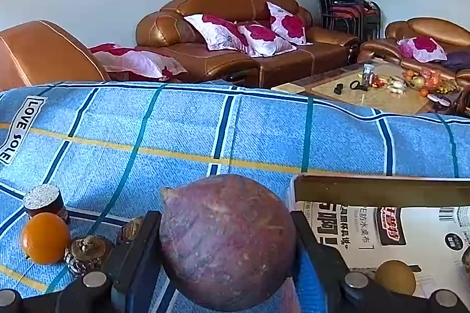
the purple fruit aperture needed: 43 mm
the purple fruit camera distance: 89 mm
